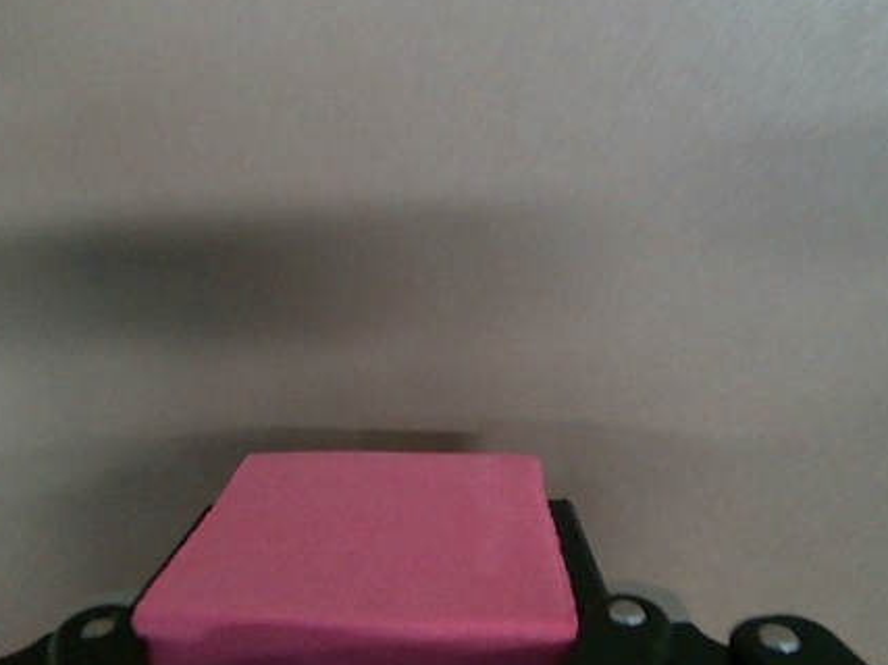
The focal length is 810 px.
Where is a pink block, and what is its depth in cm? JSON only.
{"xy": [356, 593], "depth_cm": 11.0}
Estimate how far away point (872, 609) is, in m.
0.18
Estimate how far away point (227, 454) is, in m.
0.20
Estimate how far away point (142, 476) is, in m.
0.20
